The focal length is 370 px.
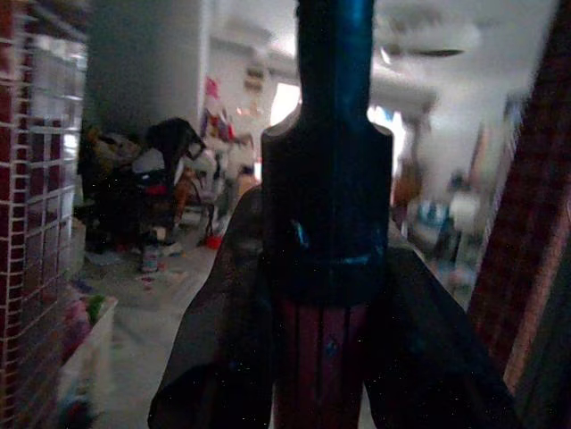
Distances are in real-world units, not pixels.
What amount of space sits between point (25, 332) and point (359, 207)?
632 mm

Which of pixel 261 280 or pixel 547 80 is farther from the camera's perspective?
pixel 547 80

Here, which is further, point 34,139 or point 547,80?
point 547,80

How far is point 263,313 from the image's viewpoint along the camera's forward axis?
0.202ft

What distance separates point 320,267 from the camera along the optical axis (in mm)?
63

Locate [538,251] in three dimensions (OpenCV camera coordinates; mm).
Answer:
(501, 75, 723)

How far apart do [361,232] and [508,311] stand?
86.2 centimetres

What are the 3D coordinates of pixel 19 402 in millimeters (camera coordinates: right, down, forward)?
(-399, 280, 541)

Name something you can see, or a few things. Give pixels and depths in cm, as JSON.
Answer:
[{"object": "stick", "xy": [320, 357], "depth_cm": 6.9}]

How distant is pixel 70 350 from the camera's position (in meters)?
0.88

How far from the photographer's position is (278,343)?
0.07m

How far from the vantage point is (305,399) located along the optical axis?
0.07 meters

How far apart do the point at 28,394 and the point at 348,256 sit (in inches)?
27.72

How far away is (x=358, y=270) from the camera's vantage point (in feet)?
0.21

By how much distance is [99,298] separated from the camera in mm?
1160

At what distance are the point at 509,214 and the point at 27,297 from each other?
93.0cm

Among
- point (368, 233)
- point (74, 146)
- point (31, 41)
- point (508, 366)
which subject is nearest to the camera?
point (368, 233)

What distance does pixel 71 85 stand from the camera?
0.52 metres
